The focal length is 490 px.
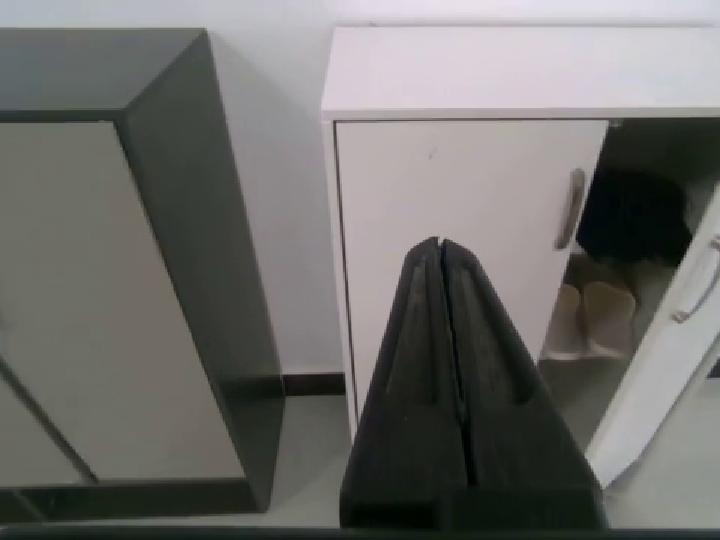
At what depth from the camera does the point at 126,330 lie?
53.0 centimetres

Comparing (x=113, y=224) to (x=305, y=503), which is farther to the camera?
(x=305, y=503)

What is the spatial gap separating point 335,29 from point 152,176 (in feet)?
0.903

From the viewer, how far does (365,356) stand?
55.5 centimetres

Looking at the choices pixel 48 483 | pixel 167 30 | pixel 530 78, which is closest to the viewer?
pixel 530 78

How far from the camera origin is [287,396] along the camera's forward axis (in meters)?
0.973

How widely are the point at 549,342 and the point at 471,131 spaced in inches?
14.33

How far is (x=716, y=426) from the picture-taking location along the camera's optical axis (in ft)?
2.759

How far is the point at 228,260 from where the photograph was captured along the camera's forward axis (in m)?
0.650

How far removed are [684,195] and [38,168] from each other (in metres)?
0.658

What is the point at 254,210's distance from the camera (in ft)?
2.377

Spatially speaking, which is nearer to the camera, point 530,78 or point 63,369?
point 530,78

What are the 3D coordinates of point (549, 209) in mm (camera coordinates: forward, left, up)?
(425, -170, 54)

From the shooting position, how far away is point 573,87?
1.310 feet

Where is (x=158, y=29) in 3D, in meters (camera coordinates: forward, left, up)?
(0.562, 0.221, 0.266)

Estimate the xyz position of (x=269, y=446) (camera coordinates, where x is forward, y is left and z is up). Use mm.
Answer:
(833, 150, -297)

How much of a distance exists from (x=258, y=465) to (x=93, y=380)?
296mm

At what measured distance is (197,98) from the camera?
1.766 ft

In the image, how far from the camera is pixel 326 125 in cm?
38.2

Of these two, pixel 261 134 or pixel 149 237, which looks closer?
pixel 149 237

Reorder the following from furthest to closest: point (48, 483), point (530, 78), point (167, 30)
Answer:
point (48, 483)
point (167, 30)
point (530, 78)

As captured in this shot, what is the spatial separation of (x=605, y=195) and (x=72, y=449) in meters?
0.754

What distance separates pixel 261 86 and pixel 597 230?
43.0 cm
